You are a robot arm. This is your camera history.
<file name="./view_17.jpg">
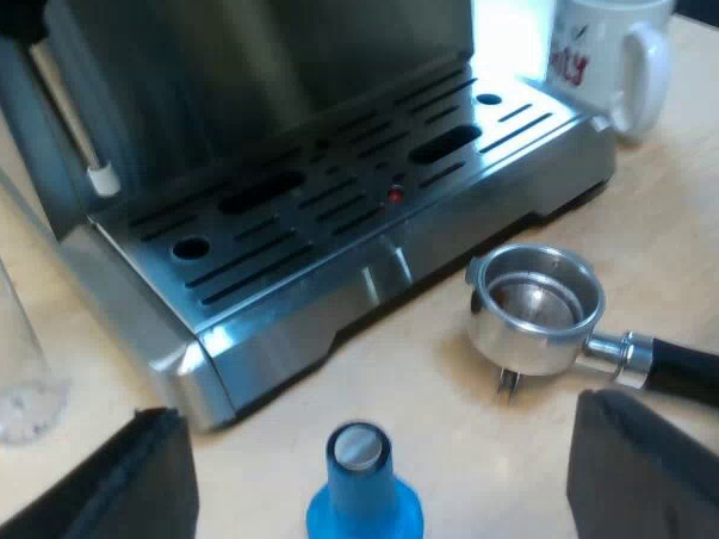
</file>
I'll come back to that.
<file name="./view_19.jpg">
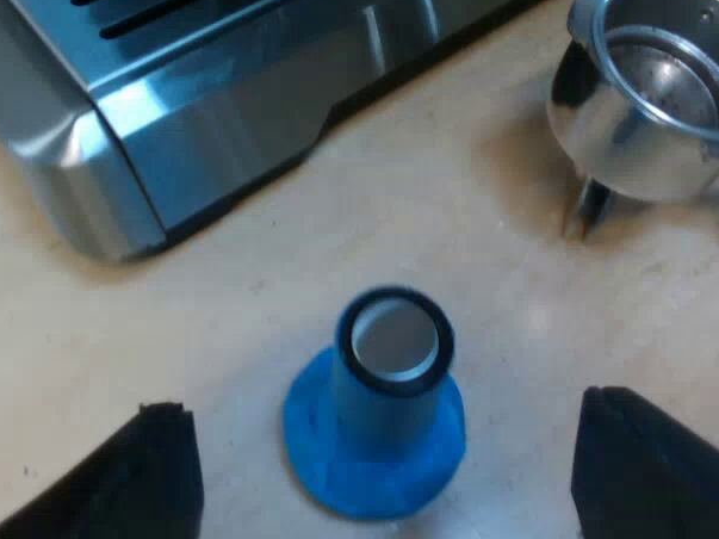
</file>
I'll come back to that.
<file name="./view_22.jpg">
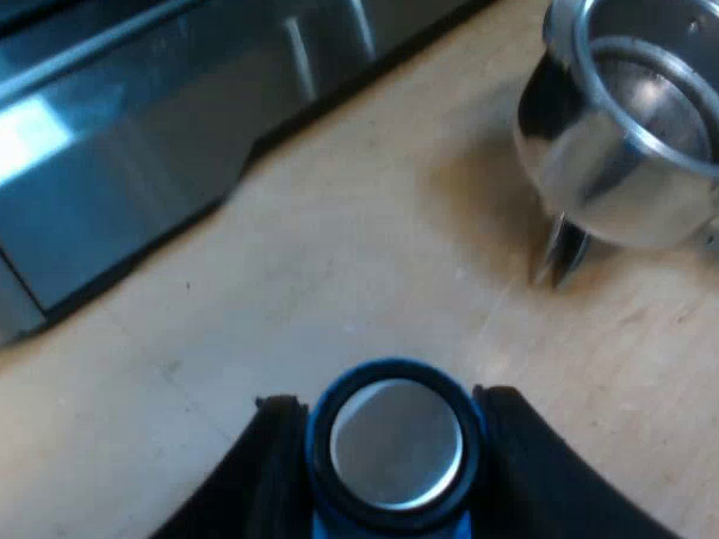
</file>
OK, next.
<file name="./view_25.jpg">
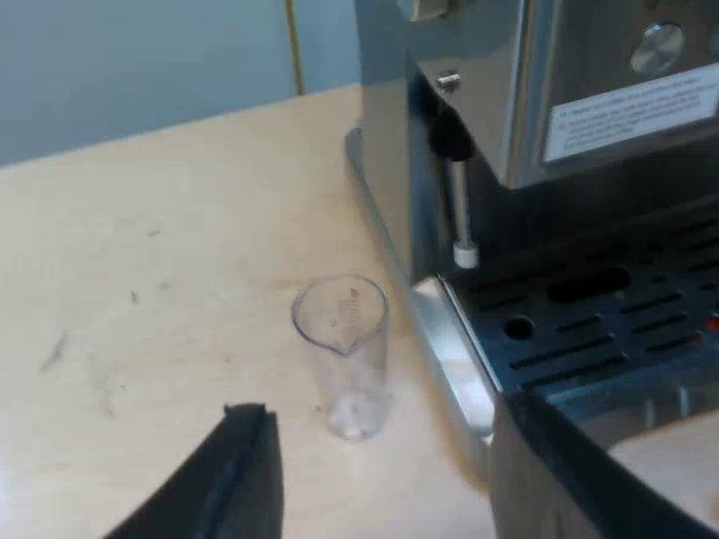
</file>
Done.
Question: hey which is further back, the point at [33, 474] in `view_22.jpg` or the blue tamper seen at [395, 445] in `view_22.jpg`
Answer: the point at [33, 474] in `view_22.jpg`

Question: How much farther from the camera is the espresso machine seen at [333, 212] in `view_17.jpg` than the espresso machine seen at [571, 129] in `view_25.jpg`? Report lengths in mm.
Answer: 132 mm

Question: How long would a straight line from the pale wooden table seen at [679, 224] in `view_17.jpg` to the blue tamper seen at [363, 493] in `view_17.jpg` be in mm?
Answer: about 301 mm

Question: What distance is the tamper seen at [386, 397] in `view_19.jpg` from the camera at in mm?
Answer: about 141 mm

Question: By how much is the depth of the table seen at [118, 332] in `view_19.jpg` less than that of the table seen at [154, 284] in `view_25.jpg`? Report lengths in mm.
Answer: 343 mm

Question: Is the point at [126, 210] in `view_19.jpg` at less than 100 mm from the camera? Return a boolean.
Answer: false

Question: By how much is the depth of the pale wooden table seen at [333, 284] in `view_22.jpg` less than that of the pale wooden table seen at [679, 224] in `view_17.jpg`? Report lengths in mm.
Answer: 259 mm

